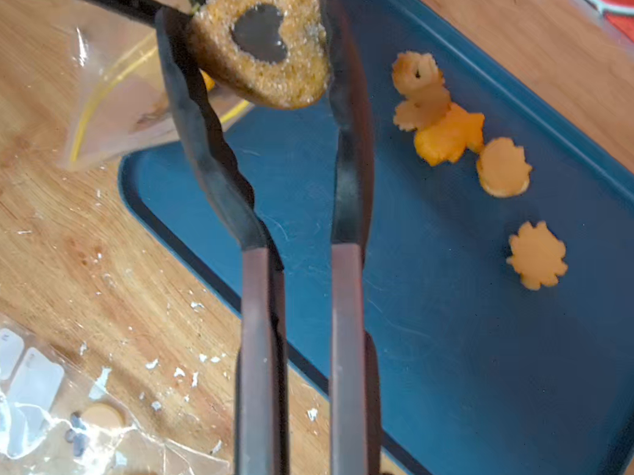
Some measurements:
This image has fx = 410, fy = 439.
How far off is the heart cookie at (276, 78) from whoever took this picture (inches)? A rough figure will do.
5 in or so.
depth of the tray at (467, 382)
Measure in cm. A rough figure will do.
Around 28 cm.
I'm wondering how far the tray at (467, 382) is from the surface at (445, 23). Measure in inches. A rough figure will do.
10 in or so.
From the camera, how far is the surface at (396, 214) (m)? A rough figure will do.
Around 0.30 m.
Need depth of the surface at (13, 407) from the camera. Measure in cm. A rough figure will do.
Estimated at 24 cm.
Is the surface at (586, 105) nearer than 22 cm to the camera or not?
no
